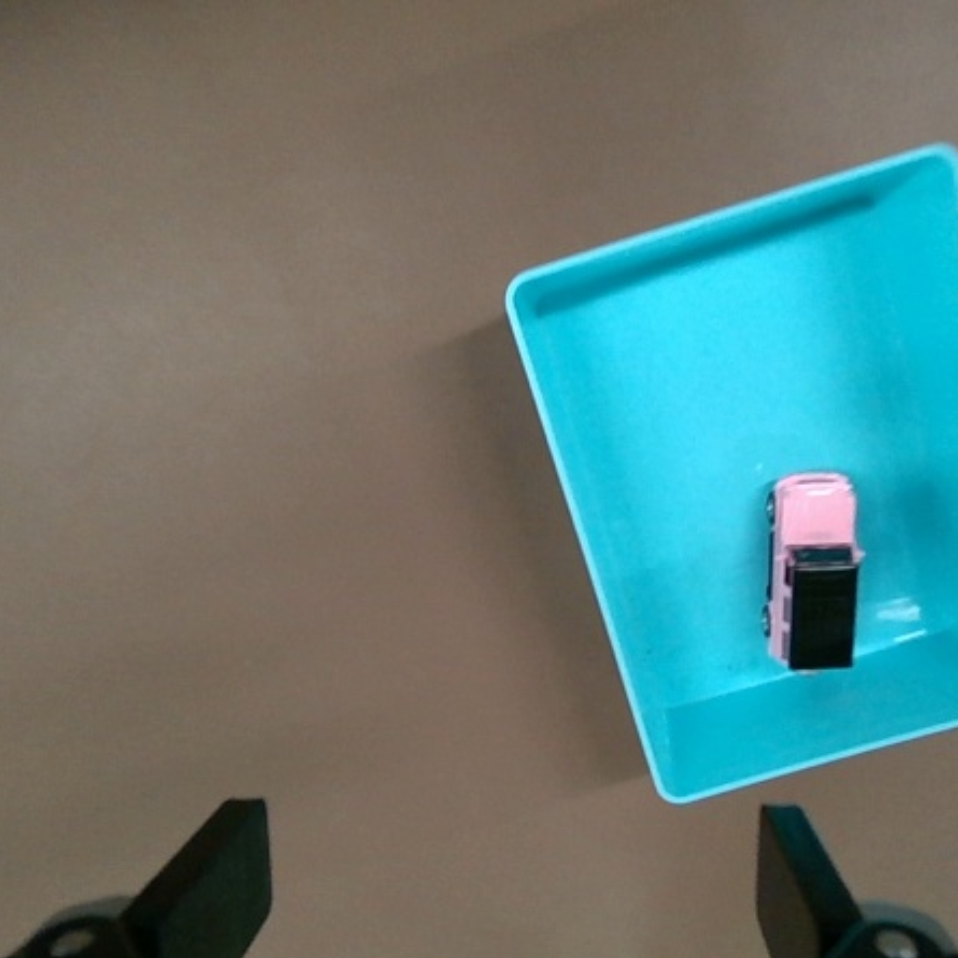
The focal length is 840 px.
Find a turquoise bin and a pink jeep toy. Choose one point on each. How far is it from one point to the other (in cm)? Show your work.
Turquoise bin: pixel (804, 328), depth ≈ 49.9 cm
Pink jeep toy: pixel (814, 550), depth ≈ 49.0 cm
Gap across the image ≈ 13.3 cm
Depth gap = 49.9 - 49.0 = 0.9 cm
Distance = √(gap across the image² + depth gap²) = √(13.3² + 0.9²) = 13.3 cm
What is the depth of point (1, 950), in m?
0.611
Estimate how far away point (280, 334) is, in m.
0.507
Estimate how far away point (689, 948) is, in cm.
61.0
